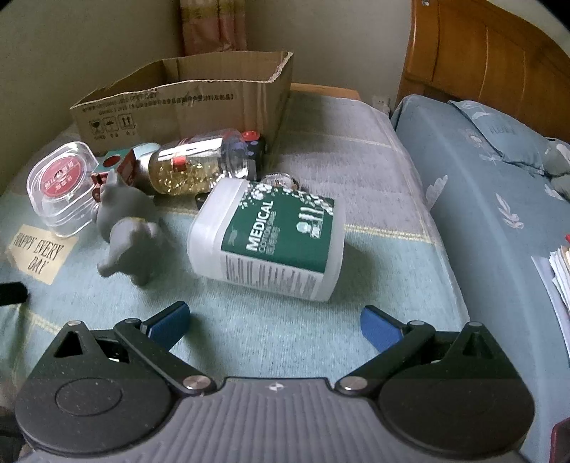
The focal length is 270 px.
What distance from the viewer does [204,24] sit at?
0.649 meters

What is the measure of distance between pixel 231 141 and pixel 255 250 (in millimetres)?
97

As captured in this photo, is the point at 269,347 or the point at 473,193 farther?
the point at 473,193

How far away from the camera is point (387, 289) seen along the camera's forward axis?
164mm

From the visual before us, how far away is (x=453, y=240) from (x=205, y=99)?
1.850 ft

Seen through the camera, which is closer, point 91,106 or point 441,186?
point 91,106

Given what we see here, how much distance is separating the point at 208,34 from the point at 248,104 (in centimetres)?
79.5

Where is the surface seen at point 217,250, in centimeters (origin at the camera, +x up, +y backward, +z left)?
(-0.3, -13.4, 3.1)

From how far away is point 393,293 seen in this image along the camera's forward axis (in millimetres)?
162

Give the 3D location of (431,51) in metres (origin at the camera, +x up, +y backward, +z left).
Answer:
(0.763, -0.700, -0.605)

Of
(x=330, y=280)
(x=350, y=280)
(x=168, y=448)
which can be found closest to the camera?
(x=168, y=448)

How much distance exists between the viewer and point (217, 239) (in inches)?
5.29

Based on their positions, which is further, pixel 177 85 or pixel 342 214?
pixel 177 85

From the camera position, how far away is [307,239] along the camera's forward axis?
0.445 ft

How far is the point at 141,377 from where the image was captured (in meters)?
0.054

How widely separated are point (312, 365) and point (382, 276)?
0.258 feet

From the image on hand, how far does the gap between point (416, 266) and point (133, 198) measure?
20.3 centimetres

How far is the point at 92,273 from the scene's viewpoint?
16.4 cm

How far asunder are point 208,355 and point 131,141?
0.253 metres

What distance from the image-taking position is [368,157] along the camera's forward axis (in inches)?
10.58

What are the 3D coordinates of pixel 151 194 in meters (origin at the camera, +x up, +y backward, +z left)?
(0.044, -0.210, 0.110)

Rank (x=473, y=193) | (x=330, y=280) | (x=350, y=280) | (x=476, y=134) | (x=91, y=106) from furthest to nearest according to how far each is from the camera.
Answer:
(x=476, y=134)
(x=473, y=193)
(x=91, y=106)
(x=350, y=280)
(x=330, y=280)

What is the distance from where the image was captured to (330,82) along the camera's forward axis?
1060mm
